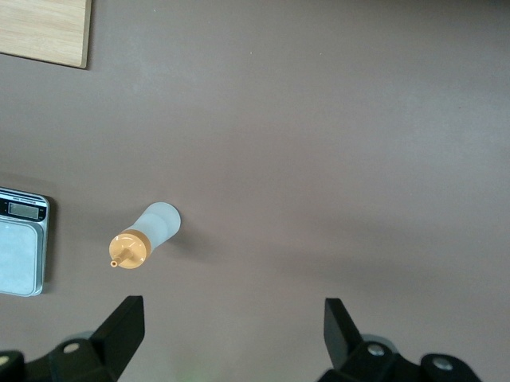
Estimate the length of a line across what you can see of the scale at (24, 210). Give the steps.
Real size ≈ 19.8 cm
Opposite edges: (24, 192), (24, 296)
Apparent size = 296 - 192 = 104 px
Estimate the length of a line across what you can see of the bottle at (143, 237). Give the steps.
Real size ≈ 4.6 cm
Opposite edges: (132, 225), (153, 248)
Apparent size = sqrt((153 - 132)^2 + (248 - 225)^2) = 31 px
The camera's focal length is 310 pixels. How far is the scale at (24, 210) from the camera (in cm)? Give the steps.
Distance = focal length * real size / apparent size = 310 * 19.8 / 104 = 59.0 cm
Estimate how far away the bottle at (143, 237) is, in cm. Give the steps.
Distance = focal length * real size / apparent size = 310 * 4.6 / 31 = 46.0 cm
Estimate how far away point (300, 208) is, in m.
0.575
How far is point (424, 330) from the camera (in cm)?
61.9
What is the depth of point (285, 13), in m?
0.513
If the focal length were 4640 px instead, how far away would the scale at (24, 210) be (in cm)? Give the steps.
Distance = focal length * real size / apparent size = 4640 * 19.8 / 104 = 883.4 cm
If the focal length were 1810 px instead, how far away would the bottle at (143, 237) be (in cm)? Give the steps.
Distance = focal length * real size / apparent size = 1810 * 4.6 / 31 = 268.6 cm
